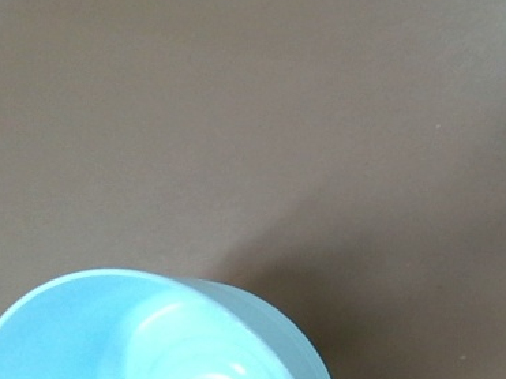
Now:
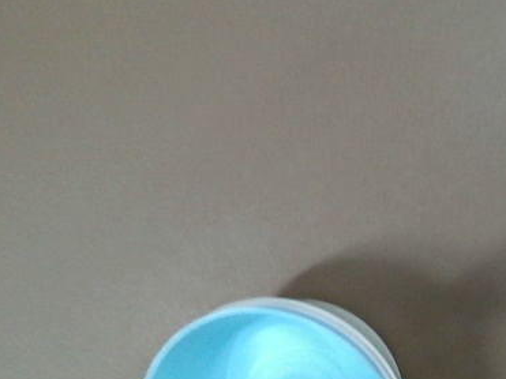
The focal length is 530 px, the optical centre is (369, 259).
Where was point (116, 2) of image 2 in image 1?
[91, 110]
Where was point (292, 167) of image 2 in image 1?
[209, 212]
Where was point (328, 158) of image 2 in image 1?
[229, 208]
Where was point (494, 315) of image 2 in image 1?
[333, 299]
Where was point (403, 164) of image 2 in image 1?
[274, 211]
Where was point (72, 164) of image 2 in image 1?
[69, 210]
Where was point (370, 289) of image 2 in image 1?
[260, 285]
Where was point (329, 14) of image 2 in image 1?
[224, 122]
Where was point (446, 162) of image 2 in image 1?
[299, 210]
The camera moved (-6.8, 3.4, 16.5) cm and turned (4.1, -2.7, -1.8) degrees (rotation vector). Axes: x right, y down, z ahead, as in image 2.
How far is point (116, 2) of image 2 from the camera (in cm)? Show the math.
In image 1: (91, 110)
Lens distortion: small
Corrected for the turn = (91, 110) rotated by (-4.1, 2.7, 1.8) degrees = (131, 145)
Parallax in y = 145 - 2 = 143 px
Pixels from centre = 145 - 259 = -114 px
Depth = (focal length * move down - pixels from centre * move ahead) / parallax = (530 * 3.4 - (-114) * 16.5) / 143 = (1802 - (-1881)) / 143 = 3683 / 143 = 25.8 cm
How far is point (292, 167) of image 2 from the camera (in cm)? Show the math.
In image 1: (209, 212)
Lens distortion: small
Corrected for the turn = (209, 212) rotated by (-4.1, 2.7, 1.8) degrees = (237, 246)
Parallax in y = 246 - 167 = 79 px
Pixels from centre = 246 - 259 = -13 px
Depth = (focal length * move down - pixels from centre * move ahead) / parallax = (530 * 3.4 - (-13) * 16.5) / 79 = (1802 - (-214.5)) / 79 = 2016.5 / 79 = 25.5 cm
